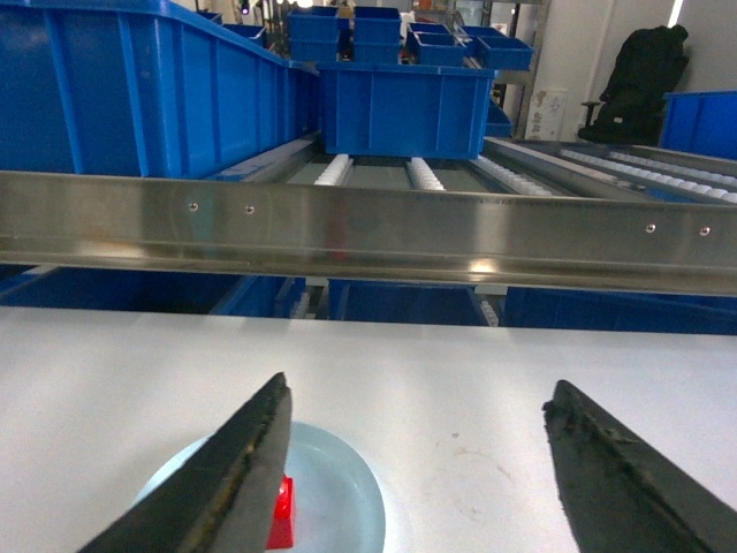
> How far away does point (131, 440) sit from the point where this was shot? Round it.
16 in
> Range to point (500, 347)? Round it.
21 in
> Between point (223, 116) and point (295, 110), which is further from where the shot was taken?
Point (295, 110)
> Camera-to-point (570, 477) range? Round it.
4 in
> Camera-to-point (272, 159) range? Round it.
25 in
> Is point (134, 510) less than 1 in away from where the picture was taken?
No
